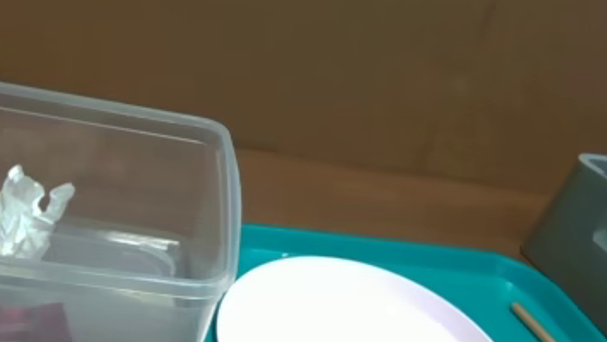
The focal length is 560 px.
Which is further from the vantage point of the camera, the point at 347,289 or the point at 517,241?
the point at 517,241

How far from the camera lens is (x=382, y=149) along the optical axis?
658 mm

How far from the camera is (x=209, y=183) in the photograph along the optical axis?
0.36 metres

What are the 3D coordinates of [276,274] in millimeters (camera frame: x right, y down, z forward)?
(-20, 72, 382)

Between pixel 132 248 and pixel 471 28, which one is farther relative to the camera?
pixel 471 28

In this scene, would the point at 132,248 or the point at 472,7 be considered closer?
the point at 132,248

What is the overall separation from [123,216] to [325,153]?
301mm

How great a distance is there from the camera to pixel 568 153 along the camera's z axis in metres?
0.70

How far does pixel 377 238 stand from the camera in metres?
0.51

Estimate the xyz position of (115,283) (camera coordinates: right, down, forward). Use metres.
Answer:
(-0.076, 0.045, 0.213)

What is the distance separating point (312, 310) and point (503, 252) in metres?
0.26

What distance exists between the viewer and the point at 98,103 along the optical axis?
0.36 m

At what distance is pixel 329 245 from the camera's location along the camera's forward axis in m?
0.46

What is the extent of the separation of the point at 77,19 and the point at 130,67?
0.224 ft

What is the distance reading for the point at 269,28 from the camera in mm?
576

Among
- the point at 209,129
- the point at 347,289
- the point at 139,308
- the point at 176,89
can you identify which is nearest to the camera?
the point at 139,308

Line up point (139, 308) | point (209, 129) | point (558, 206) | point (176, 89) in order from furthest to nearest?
1. point (176, 89)
2. point (558, 206)
3. point (209, 129)
4. point (139, 308)

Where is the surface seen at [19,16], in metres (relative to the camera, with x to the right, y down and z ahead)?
(-0.279, -0.153, 0.527)

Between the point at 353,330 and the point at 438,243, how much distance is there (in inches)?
7.57

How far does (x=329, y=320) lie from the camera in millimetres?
373

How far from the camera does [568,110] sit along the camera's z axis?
678 millimetres

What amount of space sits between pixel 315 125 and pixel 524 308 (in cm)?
28.5

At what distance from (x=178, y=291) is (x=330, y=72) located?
424 millimetres
